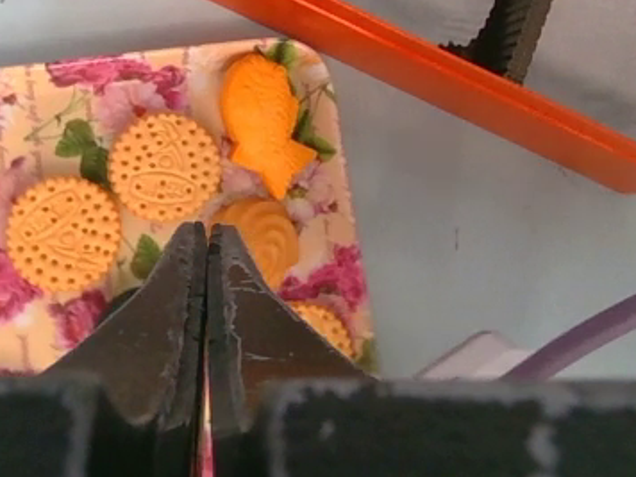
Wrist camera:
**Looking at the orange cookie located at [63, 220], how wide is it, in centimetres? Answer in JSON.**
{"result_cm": 5}

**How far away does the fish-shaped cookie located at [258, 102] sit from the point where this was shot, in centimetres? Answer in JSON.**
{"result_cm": 33}

